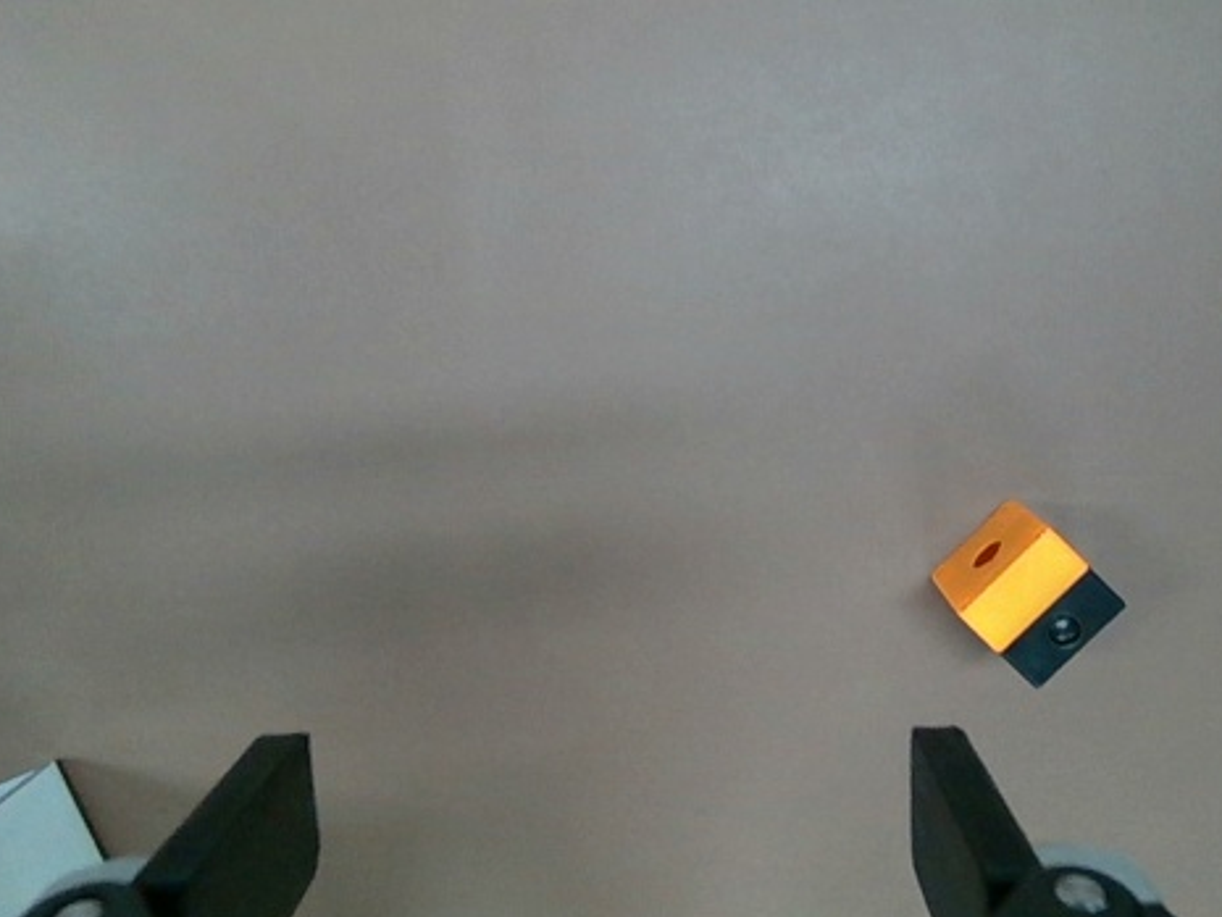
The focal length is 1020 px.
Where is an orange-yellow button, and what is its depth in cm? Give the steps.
Location: (1015, 566)
Edges: (962, 617), (1053, 530)
Size in the image = sqrt((1053 - 962)^2 + (617 - 530)^2) = 126 px
Real size ≈ 7.0 cm
Depth = focal length * real size / size in the image = 1020 * 7.0 / 126 = 56.7 cm
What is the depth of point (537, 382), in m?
0.633
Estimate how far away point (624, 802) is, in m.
0.669
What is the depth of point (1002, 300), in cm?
62.2
